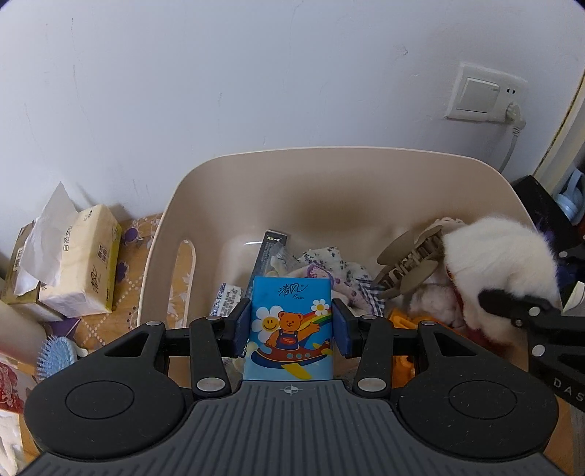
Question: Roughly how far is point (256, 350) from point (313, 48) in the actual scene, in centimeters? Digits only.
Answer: 25.3

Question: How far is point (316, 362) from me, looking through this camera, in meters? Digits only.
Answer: 0.119

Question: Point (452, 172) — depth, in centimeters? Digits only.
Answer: 22.2

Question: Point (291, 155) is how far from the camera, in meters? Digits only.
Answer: 0.217

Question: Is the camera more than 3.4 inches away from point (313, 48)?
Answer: yes

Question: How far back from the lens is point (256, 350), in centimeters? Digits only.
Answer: 12.3

